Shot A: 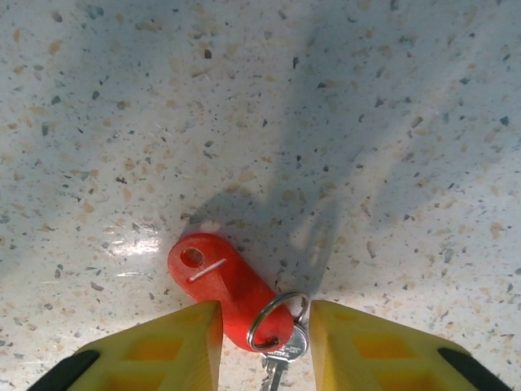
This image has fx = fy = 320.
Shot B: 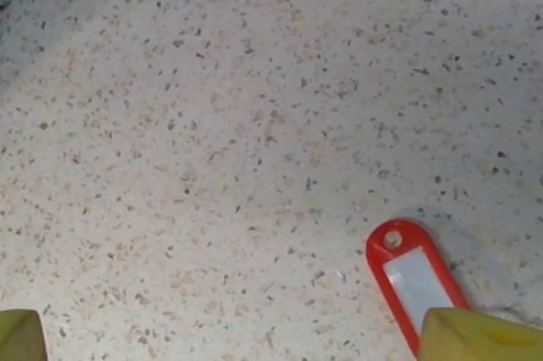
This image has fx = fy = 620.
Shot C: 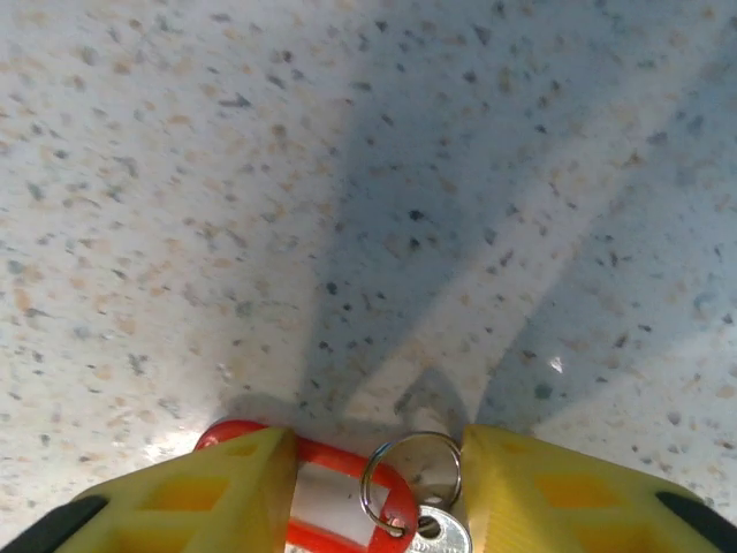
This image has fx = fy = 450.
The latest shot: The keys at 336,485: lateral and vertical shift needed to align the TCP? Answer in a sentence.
Centering the claw on the keys at 336,485 means moving it 0.3 inches left and 0.3 inches down.
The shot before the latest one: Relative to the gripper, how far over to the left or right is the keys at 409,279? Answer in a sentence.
Measured left/right from the fingertips, the keys at 409,279 sits 2.3 inches right.
